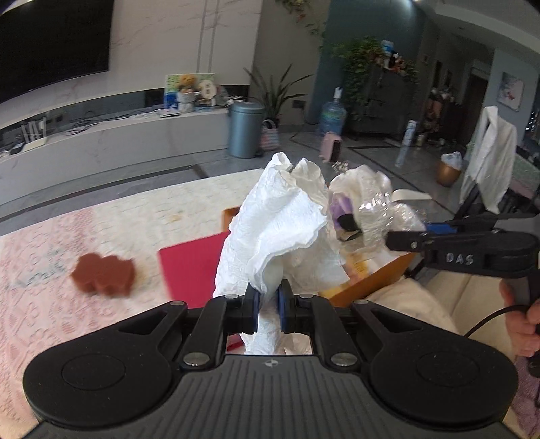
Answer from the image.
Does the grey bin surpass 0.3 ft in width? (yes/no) Yes.
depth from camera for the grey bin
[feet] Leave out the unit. 5.3
